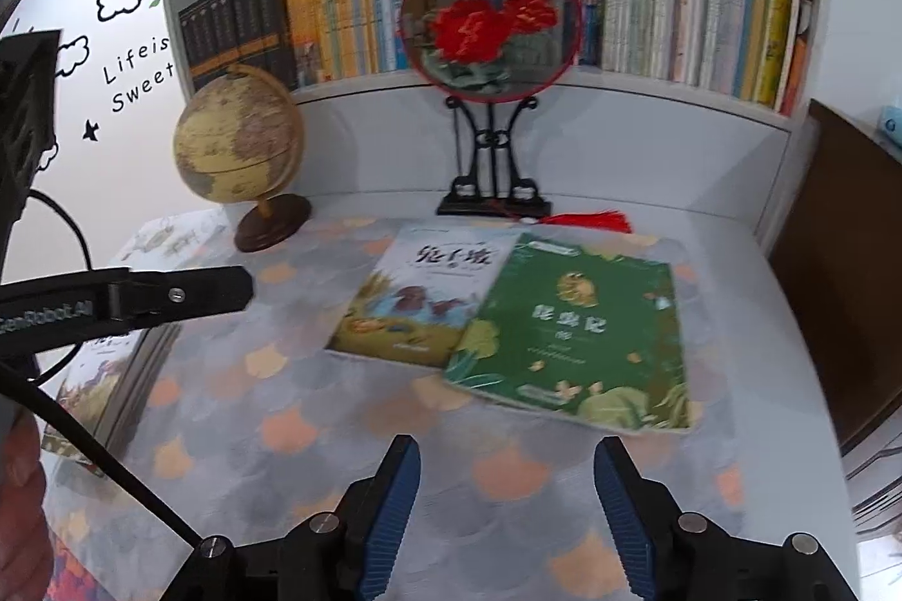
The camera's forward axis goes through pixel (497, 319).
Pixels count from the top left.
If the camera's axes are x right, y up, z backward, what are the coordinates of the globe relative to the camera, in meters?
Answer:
(-0.312, 0.242, -0.344)
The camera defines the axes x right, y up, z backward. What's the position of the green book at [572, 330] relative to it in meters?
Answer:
(0.061, 0.012, -0.353)
